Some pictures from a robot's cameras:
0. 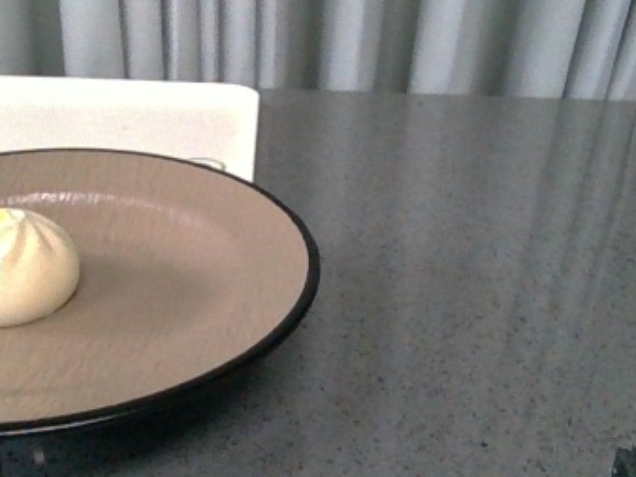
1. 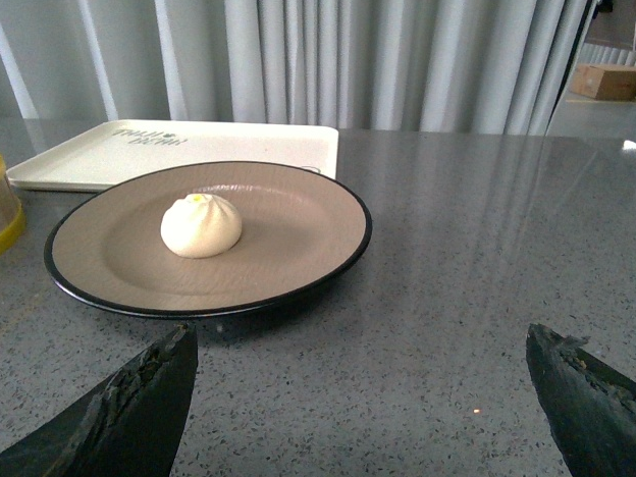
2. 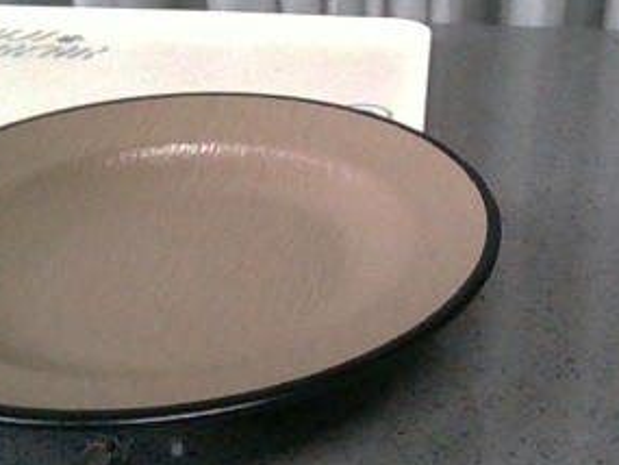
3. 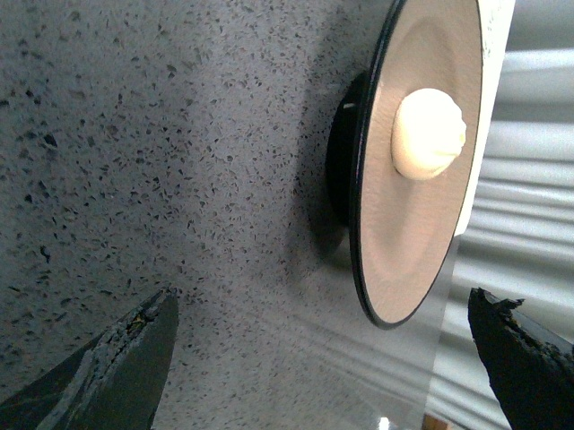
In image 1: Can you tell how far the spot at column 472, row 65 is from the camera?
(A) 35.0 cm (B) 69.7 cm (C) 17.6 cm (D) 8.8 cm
B

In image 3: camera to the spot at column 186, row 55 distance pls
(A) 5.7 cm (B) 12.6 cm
B

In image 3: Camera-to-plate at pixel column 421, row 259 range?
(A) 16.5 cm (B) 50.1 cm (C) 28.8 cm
C

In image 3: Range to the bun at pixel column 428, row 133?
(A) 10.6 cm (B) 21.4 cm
B

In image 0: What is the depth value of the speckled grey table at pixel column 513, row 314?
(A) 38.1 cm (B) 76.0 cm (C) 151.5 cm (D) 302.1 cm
A

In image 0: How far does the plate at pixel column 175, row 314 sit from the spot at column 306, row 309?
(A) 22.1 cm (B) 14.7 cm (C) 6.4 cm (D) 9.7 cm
C

